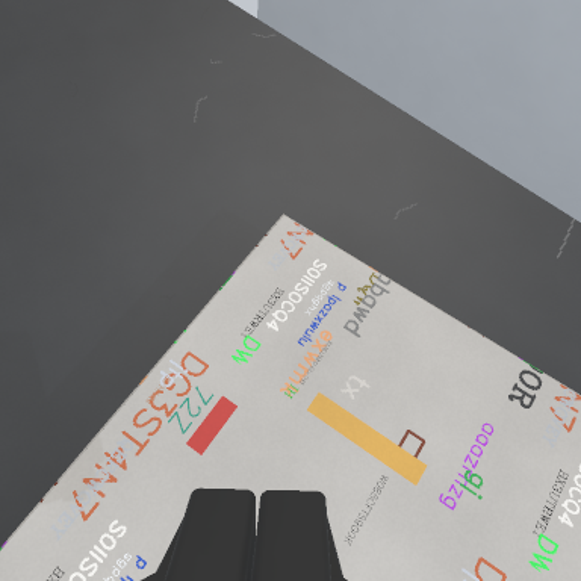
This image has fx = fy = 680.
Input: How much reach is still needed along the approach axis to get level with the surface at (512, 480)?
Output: approximately 7.8 cm
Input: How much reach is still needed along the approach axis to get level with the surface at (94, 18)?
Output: approximately 22.9 cm
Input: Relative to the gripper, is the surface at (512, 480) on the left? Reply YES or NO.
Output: NO
